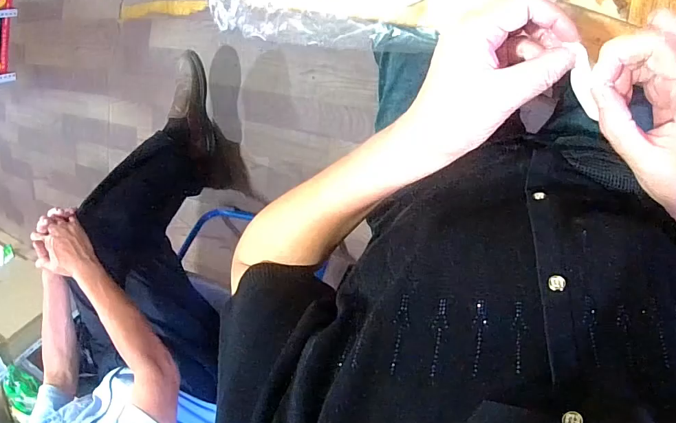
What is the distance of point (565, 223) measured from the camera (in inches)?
10.76

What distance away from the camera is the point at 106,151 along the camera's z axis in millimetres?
1385

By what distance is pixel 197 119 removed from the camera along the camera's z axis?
3.332 feet

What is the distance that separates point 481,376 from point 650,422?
9.8cm

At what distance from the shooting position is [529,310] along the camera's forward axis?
226mm

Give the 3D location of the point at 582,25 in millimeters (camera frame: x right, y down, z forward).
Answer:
(208, -166, 299)

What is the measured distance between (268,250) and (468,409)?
0.226 metres

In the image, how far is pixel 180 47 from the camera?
117.3cm

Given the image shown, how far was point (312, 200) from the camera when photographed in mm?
329

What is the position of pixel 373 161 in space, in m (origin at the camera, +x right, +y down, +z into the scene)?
(0.025, -0.035, 0.293)

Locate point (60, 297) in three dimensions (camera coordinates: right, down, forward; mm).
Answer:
(-603, 180, 747)

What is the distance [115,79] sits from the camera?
1282mm

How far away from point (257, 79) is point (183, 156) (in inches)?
12.01

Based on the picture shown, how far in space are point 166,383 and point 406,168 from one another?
551 millimetres

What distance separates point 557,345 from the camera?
0.203 metres

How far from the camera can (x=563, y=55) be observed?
209mm
